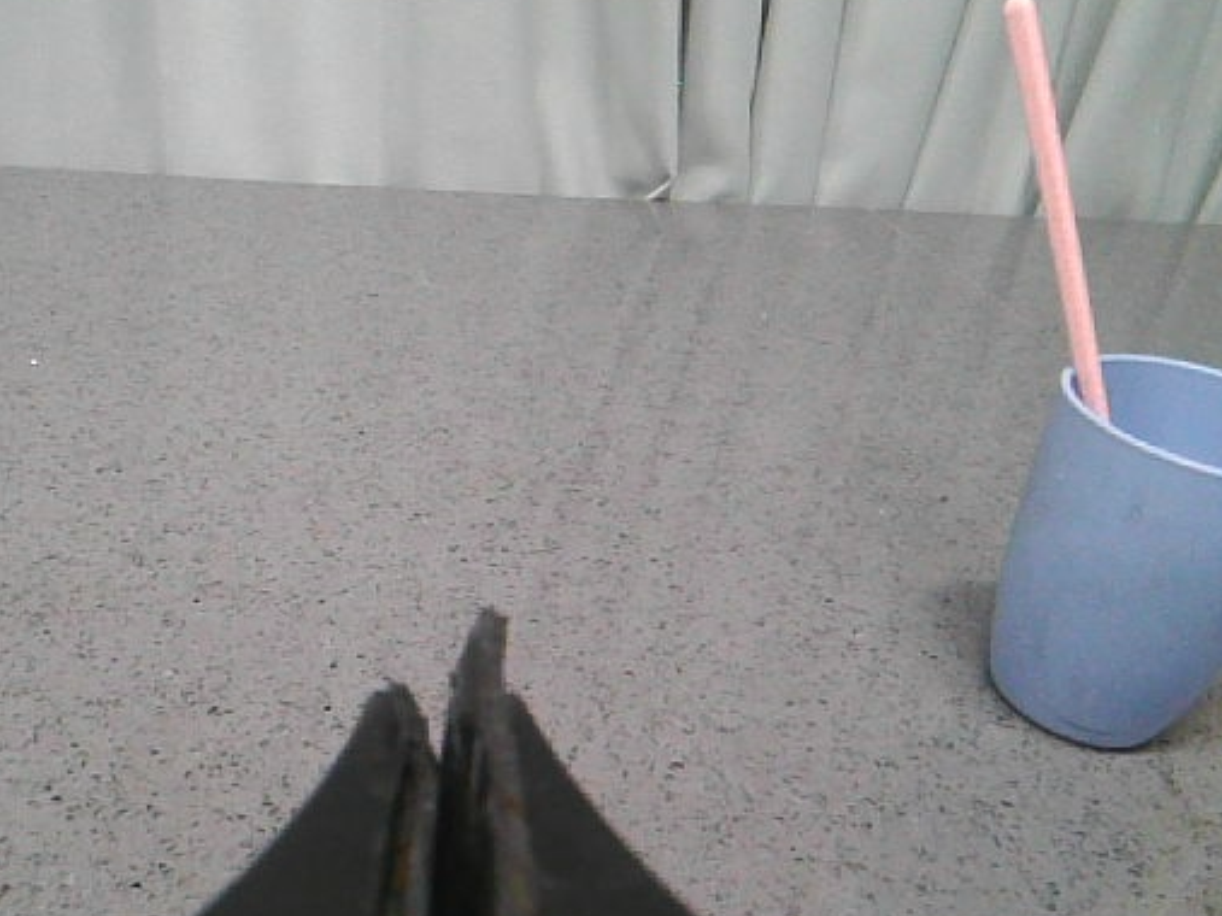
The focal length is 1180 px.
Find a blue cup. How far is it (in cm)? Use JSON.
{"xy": [1112, 591], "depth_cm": 33.8}
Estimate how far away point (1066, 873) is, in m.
0.326
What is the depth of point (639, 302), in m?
0.657
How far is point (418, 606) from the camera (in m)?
0.401
